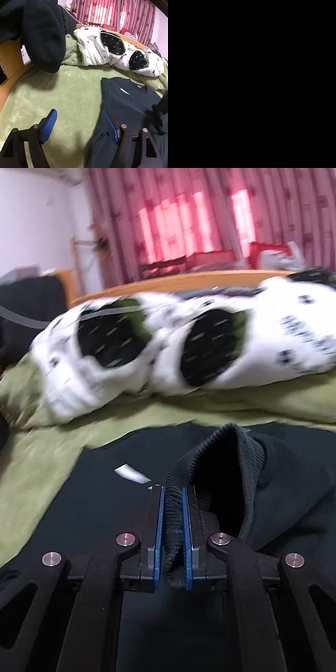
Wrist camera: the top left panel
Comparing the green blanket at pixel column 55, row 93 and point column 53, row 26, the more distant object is the green blanket at pixel column 55, row 93.
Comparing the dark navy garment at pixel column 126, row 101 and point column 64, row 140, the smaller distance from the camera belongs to point column 64, row 140.
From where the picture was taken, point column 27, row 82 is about 28.5 cm away.
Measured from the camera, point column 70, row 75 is 38.5 cm away.
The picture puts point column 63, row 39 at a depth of 20.7 cm.
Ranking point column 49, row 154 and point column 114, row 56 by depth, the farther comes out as point column 114, row 56.
